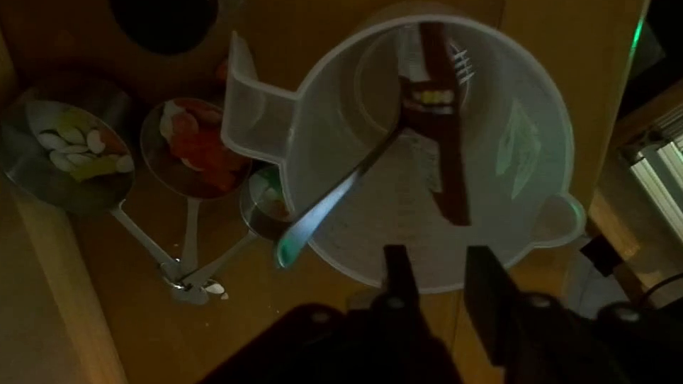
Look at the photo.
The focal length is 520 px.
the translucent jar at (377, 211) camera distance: 28.4 centimetres
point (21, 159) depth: 34.4 centimetres
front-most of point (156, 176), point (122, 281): Point (156, 176)
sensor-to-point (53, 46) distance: 32.8 centimetres
